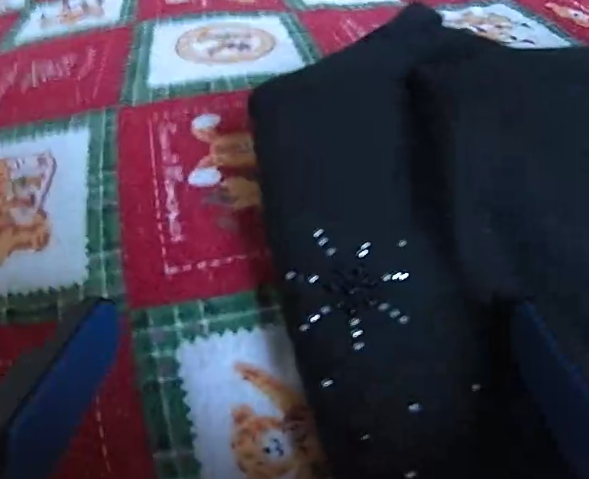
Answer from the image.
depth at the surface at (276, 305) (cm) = 12.9
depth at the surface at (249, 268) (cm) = 13.5
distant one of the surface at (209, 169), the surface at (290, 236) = surface at (209, 169)
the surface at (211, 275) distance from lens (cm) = 13.4
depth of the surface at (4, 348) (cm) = 11.6
